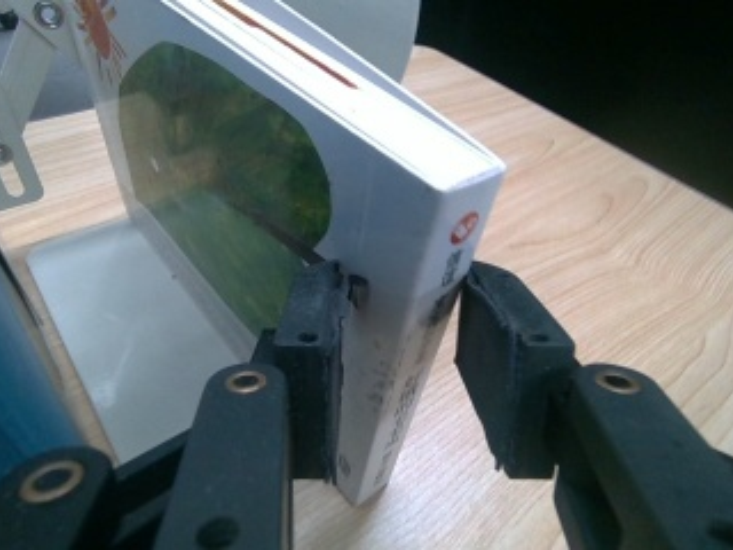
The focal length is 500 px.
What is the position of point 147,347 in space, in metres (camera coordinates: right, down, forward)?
(-0.087, 0.029, 0.193)

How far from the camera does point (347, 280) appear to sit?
0.315 ft

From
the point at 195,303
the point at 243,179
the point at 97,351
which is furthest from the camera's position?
the point at 195,303

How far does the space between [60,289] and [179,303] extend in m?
0.051

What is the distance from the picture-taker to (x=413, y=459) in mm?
179

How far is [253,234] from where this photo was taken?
13.3cm

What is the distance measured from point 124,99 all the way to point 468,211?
0.149 metres

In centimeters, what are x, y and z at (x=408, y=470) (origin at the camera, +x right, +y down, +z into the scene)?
(1.5, 7.0, 17.6)

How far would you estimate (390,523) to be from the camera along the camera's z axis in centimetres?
16.3

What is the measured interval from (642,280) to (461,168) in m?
0.237

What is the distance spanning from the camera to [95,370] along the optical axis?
0.183 meters

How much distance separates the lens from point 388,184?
0.078m

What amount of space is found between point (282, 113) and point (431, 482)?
5.44 inches

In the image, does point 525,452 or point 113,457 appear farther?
point 113,457

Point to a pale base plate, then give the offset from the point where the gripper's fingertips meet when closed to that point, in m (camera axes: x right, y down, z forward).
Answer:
(127, 333), offset (-0.103, 0.017, 0.083)

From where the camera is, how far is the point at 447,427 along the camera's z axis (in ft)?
0.627

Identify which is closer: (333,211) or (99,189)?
(333,211)

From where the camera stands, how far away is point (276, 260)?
0.416 ft
